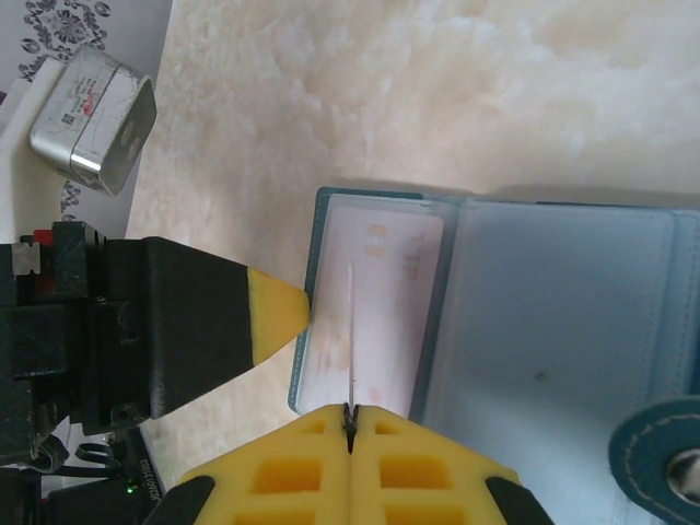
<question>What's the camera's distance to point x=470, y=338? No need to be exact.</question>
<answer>roughly 13 cm</answer>
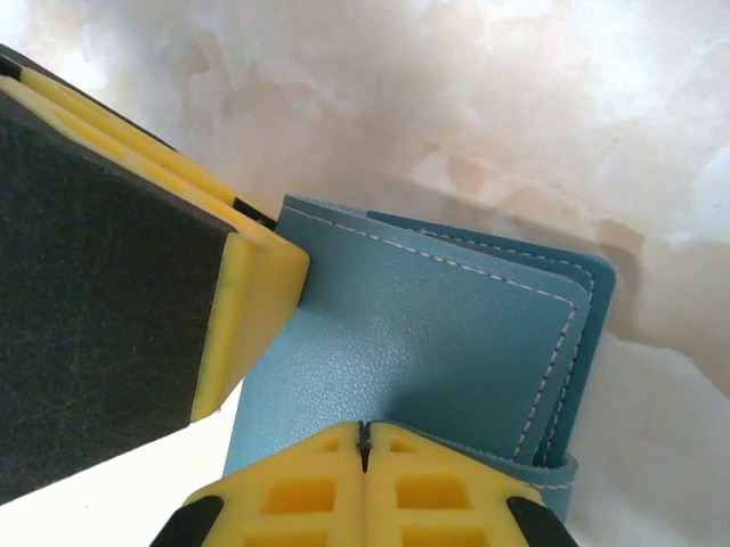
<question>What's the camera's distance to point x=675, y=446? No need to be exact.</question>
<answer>roughly 9 cm</answer>
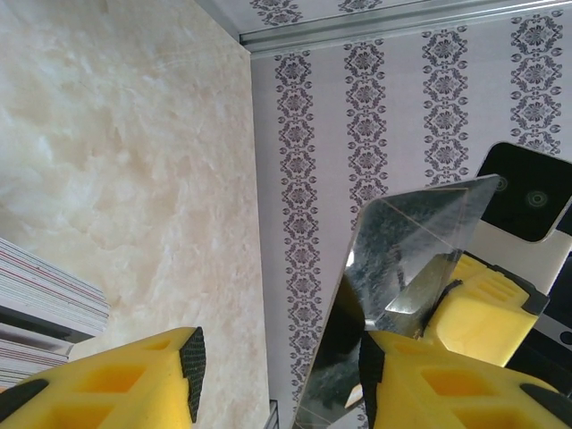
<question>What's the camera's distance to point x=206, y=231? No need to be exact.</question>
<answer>roughly 47 cm</answer>
